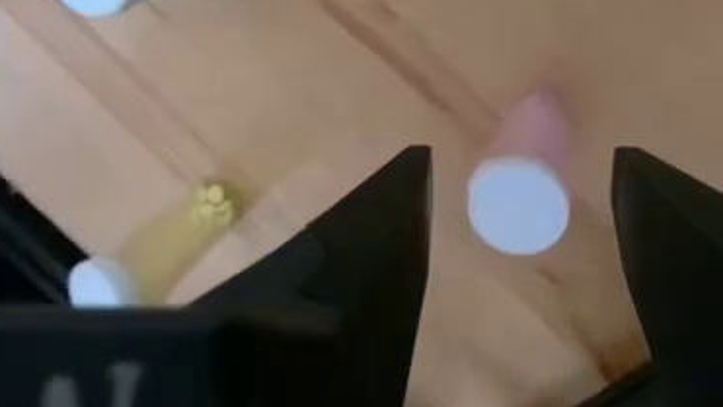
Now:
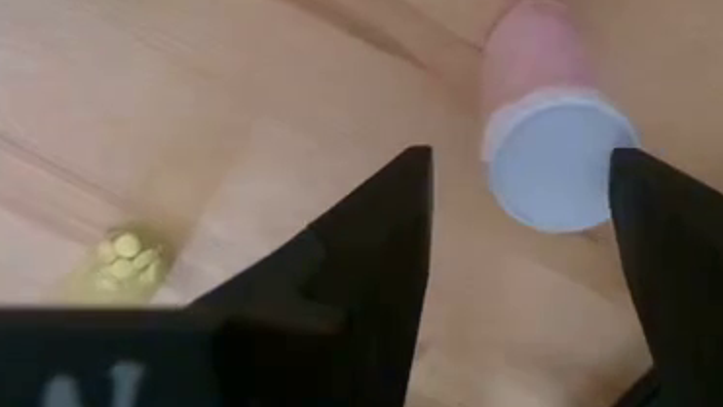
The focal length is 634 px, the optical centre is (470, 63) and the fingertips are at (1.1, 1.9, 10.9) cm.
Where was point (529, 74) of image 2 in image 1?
[522, 144]
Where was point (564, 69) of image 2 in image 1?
[546, 146]
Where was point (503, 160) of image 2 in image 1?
[480, 194]
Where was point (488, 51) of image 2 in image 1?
[504, 121]
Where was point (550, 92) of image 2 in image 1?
[525, 160]
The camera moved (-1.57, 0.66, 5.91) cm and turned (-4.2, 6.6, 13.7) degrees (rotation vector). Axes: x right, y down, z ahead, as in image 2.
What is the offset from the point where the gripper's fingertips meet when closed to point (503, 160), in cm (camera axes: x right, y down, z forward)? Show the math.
In image 1: (480, 194)
Lens distortion: small
Without the rotation = (480, 194) rotated by (4.2, -6.6, -13.7) degrees = (433, 149)
Parallax in x = 433 - 503 = -70 px
Pixels from centre = 433 - 470 = -37 px
Depth = (focal length * move right - pixels from centre * move ahead) / parallax = (634 * (-1.57) - (-37) * 5.91) / (-70) = (-995.38 - (-218.67)) / (-70) = -776.71 / (-70) = 11.1 cm
Right of the camera = (x - centre x) * depth / focal length = (503 - 470) * 11.1 / 634 = 0.6 cm
Down from the camera = (y - centre y) * depth / focal length = (160 - 63) * 11.1 / 634 = 1.7 cm
From the fingertips = (right, down, depth) - fingertips = (0.6, 1.7, 11.1) - (1.1, 1.9, 10.9) = (-0.5, -0.2, 0.2) cm
Between the fingers? yes
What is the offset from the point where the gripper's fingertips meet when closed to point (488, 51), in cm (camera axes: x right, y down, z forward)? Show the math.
In image 1: (504, 121)
Lens distortion: small
Without the rotation = (504, 121) rotated by (4.2, -6.6, -13.7) degrees = (439, 74)
Parallax in x = 439 - 488 = -49 px
Pixels from centre = 439 - 470 = -31 px
Depth = (focal length * move right - pixels from centre * move ahead) / parallax = (634 * (-1.57) - (-31) * 5.91) / (-49) = (-995.38 - (-183.21)) / (-49) = -812.17 / (-49) = 16.6 cm
Right of the camera = (x - centre x) * depth / focal length = (488 - 470) * 16.6 / 634 = 0.5 cm
Down from the camera = (y - centre y) * depth / focal length = (51 - 63) * 16.6 / 634 = -0.3 cm
From the fingertips = (right, down, depth) - fingertips = (0.5, -0.3, 16.6) - (1.1, 1.9, 10.9) = (-0.6, -2.2, 5.7) cm
Between the fingers? no
